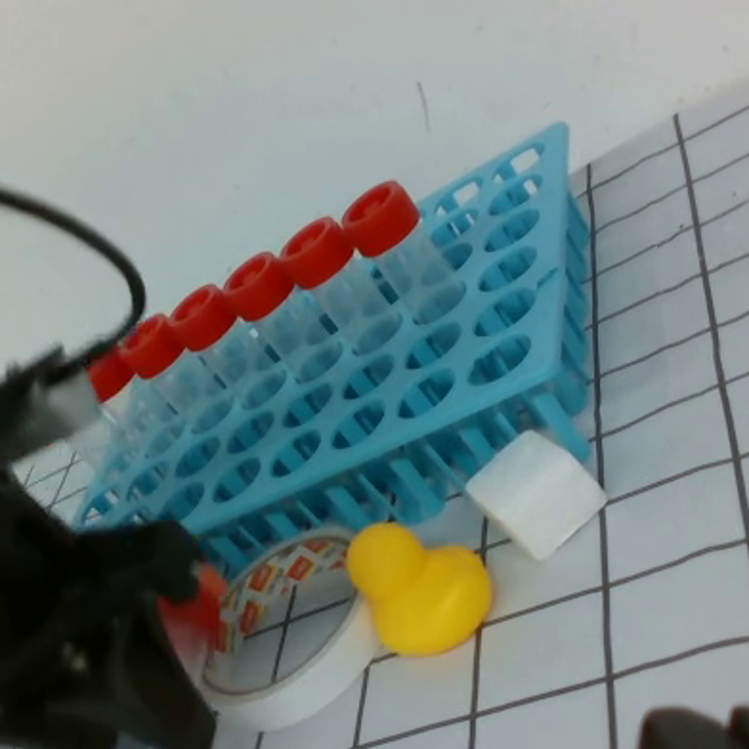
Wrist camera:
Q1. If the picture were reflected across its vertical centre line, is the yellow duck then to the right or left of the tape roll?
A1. left

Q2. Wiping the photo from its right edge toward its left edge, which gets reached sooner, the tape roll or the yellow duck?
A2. the yellow duck

